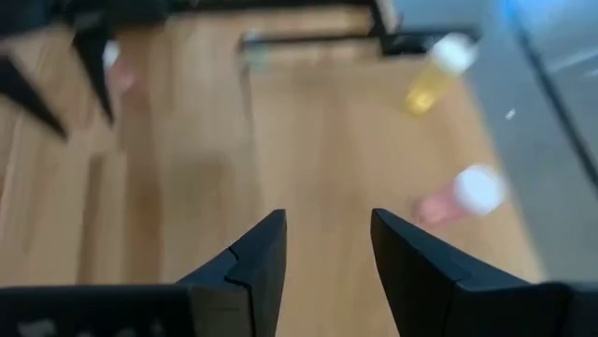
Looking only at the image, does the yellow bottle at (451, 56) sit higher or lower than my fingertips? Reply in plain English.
In the image, the yellow bottle at (451, 56) appears higher than the fingertips.
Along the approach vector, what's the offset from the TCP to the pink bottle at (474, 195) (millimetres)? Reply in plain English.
In the pointing direction, the distance still to close between the jaws and the pink bottle at (474, 195) is 57 mm.
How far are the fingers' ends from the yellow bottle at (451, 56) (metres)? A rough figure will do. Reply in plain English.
The gap from the gripper tips to the yellow bottle at (451, 56) is around 0.16 m.
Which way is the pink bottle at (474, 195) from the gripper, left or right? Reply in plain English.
For alignment with the pink bottle at (474, 195), the direction of travel is right.
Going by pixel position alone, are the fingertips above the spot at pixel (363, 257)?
Yes.
